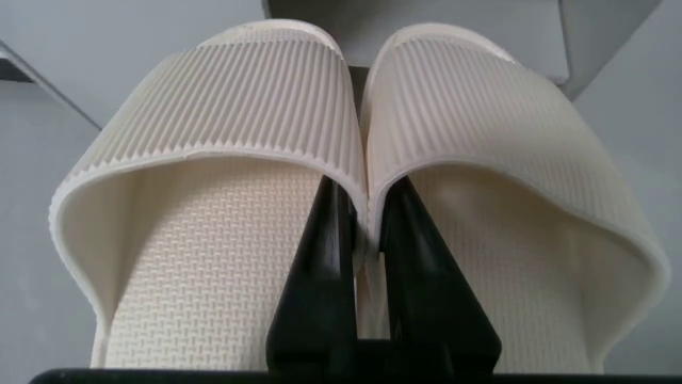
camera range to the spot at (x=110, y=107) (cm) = 39.5
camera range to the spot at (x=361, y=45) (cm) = 38.0
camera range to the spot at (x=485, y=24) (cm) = 35.7
